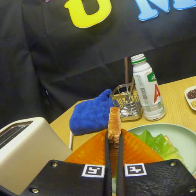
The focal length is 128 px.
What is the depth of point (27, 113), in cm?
71.8
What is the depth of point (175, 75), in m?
0.599
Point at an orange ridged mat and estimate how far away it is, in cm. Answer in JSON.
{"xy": [91, 151], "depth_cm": 8.9}
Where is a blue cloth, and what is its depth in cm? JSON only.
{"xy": [91, 116], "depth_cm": 36.3}
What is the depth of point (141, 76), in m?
0.300
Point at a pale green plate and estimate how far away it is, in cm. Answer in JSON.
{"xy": [191, 141], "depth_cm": 17.7}
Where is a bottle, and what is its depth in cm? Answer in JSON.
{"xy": [148, 89], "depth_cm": 30.3}
